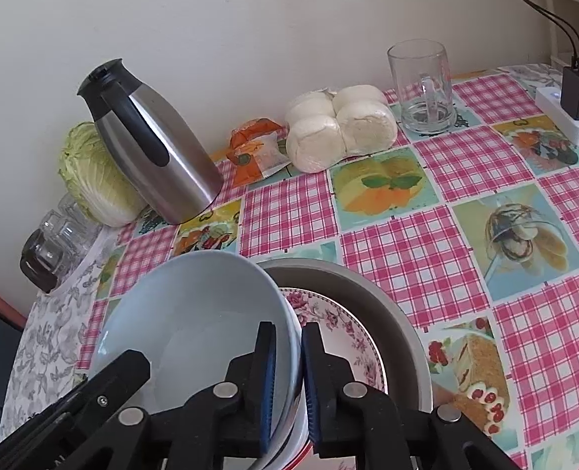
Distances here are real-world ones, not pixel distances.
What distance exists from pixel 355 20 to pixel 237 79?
23.9cm

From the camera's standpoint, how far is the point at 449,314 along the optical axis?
0.225 m

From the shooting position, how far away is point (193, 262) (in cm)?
14.9

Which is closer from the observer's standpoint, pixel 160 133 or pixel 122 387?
pixel 122 387

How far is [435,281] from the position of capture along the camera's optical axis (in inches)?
9.77

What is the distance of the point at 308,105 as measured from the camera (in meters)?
0.392

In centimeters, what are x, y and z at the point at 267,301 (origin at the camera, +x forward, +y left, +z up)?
(13.1, 0.9, -2.9)

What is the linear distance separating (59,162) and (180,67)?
27.6 cm

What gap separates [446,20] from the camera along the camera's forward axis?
1.334ft

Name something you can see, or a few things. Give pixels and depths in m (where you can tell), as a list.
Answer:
- floral plate (346, 338): 0.204 m
- glass mug (424, 86)

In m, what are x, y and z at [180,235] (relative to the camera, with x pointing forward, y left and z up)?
(0.445, 0.165, 0.001)

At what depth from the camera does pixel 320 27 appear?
17.26 inches

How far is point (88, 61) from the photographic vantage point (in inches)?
16.82

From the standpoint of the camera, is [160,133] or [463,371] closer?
[463,371]

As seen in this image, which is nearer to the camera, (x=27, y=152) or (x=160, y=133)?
(x=160, y=133)

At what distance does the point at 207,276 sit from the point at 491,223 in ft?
0.875

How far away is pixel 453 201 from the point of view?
0.953 ft

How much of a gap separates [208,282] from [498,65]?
0.676 m
